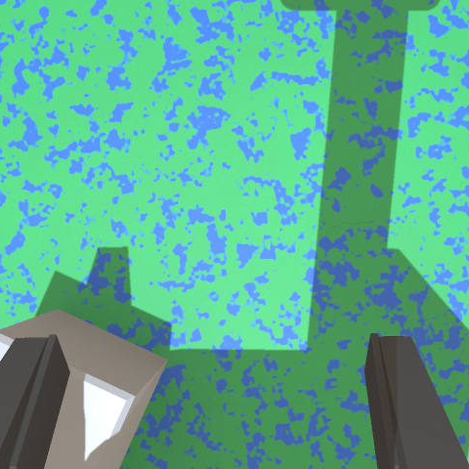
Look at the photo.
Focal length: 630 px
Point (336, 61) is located 0.096 m from the end effector's fingertips.
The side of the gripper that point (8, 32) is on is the left.
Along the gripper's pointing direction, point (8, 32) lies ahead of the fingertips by 0.096 m.
